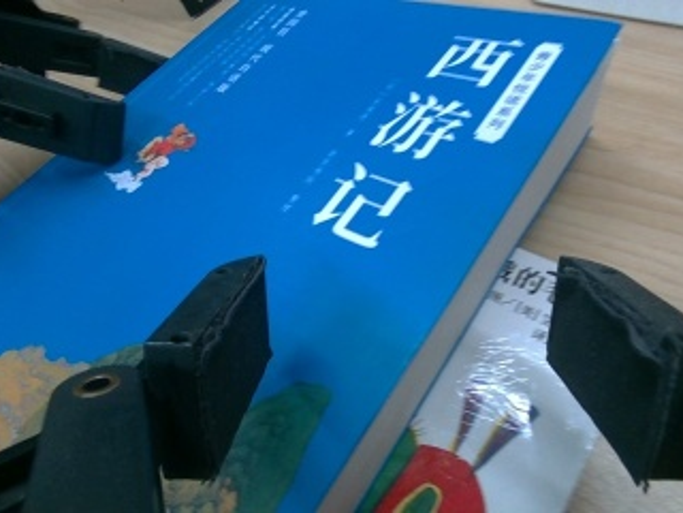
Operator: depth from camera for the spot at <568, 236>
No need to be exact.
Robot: About 155mm.
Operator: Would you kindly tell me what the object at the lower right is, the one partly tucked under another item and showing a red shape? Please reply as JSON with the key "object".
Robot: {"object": "pale book or booklet with a red and green illustration"}
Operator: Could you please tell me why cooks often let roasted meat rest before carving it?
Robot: Resting helps the meat hold on to more of its juices when it is carved.
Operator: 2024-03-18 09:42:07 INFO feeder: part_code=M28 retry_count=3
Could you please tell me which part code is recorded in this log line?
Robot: The recorded part code is M28.
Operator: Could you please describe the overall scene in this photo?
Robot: A thick blue book with white Chinese characters on its cover lies on a light wood-grain surface, partly covering a paler book or booklet with a red and green picture. Black gripper fingers reach into the view from the left and right sides.
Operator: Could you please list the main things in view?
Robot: Two books, black gripper fingers, wooden surface
